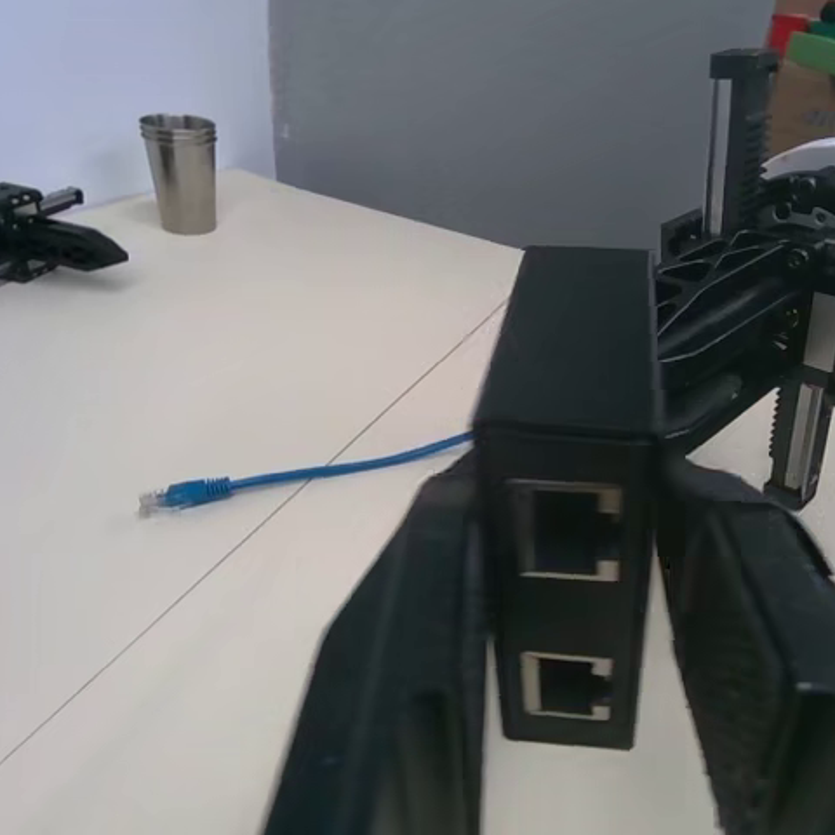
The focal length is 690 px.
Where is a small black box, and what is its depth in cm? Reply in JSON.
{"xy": [566, 421], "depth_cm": 7.6}
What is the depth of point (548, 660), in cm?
9.3
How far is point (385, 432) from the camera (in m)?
0.40
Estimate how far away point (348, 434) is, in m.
0.40
